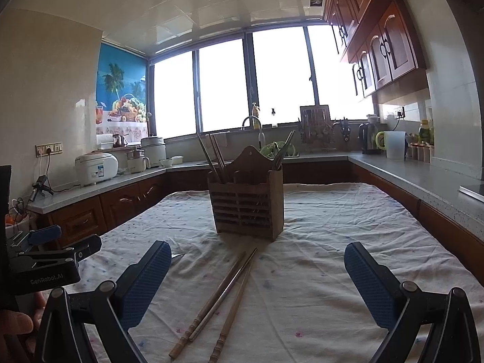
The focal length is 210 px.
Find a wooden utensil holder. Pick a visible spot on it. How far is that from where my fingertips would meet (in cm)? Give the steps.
Where the fingertips would meet: at (258, 239), depth ≈ 12.9 cm
Wooden utensil holder: at (243, 208), depth ≈ 41.7 cm
Ahead = object depth - fingertip depth = 41.7 - 12.9 = 28.8 cm
Right of the fingertips ≈ -2.7 cm
Down from the fingertips ≈ 1.8 cm
Straight-line distance = √(ahead² + right² + down²) = √(28.8² + (-2.7)² + 1.8²) = 29.0 cm
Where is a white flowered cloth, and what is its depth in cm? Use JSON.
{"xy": [303, 329], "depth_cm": 17.9}
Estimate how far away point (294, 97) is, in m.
2.02
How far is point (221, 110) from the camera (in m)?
2.23
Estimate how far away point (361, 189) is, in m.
0.63
